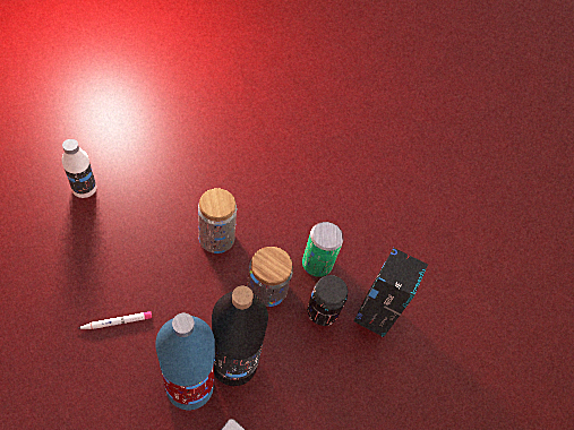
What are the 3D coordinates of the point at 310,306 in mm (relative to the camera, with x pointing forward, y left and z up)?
(1094, -46, -178)

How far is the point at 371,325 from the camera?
3.643 feet

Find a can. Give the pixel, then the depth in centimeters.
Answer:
(322, 249), 108.2 centimeters

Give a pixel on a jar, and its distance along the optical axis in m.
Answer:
(270, 275), 1.047 m

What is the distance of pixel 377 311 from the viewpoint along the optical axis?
1059mm

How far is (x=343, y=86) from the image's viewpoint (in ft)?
4.91

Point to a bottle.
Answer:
(238,335)

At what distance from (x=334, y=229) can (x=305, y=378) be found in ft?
0.96

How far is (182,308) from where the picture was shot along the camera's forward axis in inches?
43.61

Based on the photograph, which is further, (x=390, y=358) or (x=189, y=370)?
(x=390, y=358)

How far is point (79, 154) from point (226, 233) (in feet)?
1.12

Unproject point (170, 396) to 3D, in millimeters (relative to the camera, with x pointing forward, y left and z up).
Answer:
(970, 205, -319)

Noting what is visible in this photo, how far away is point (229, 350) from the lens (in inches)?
34.46

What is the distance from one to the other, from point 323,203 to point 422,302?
311 millimetres

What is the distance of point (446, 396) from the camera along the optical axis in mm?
1076

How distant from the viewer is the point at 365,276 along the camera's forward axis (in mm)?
1196

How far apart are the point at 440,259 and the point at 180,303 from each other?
0.57m

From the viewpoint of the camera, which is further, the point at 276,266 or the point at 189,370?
the point at 276,266

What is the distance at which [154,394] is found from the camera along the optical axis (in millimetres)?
1011

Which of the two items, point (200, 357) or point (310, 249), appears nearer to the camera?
point (200, 357)
